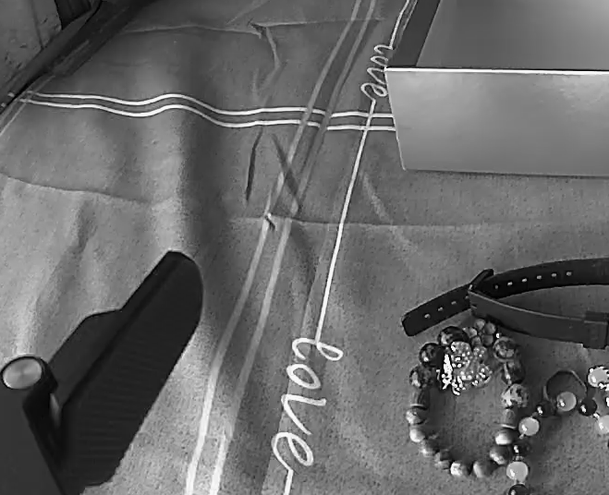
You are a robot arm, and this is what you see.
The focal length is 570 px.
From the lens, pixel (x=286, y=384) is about 26.1 cm away.
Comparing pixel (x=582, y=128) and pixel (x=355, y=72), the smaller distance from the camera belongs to pixel (x=582, y=128).
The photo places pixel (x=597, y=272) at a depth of 23.2 cm.
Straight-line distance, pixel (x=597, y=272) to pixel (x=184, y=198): 24.5 cm.
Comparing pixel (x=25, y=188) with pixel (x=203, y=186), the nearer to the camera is pixel (x=203, y=186).
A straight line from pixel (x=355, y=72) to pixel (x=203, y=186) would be 14.4 cm long.
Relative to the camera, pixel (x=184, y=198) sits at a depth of 35.8 cm.
